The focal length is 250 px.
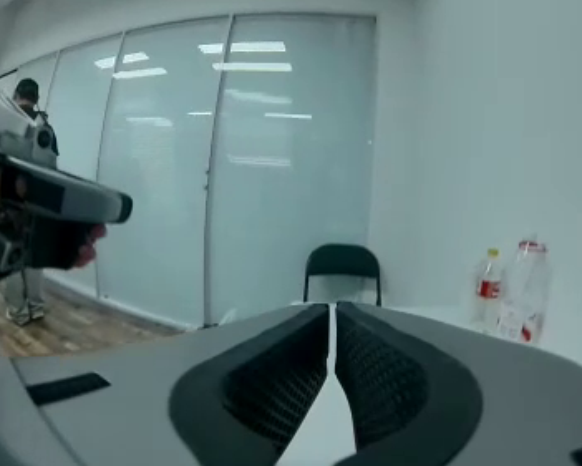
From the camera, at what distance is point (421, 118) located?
1247 millimetres

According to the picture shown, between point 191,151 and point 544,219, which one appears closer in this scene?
point 544,219

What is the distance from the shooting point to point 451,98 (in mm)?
834

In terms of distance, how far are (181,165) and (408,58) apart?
1.842 meters

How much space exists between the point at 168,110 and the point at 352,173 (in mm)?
1504

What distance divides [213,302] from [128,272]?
0.827 metres

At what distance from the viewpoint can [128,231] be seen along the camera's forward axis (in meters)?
2.006

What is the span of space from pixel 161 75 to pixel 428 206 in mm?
2194

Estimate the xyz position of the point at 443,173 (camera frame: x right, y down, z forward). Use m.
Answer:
(0.673, -0.247, 0.953)

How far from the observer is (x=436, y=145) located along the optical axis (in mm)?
1028

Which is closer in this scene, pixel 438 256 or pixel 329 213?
pixel 438 256

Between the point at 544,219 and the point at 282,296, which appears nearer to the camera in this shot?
the point at 544,219

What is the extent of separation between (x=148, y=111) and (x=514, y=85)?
2.323 meters

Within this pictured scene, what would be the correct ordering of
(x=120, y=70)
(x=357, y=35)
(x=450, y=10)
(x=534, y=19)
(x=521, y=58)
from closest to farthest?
(x=534, y=19) → (x=521, y=58) → (x=450, y=10) → (x=357, y=35) → (x=120, y=70)

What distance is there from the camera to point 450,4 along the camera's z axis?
72.1cm

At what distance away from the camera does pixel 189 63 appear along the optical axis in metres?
1.665

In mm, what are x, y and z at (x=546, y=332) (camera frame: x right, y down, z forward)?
(534, 254, 376)

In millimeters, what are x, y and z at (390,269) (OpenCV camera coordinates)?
(648, 260, 1593)

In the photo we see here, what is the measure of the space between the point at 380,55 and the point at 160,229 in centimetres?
210.6

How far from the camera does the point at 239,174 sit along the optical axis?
5.694 ft

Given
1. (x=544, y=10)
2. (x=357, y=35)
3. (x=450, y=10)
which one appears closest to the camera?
(x=544, y=10)

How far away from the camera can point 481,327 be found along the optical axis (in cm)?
59.1

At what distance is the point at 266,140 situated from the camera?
1656mm
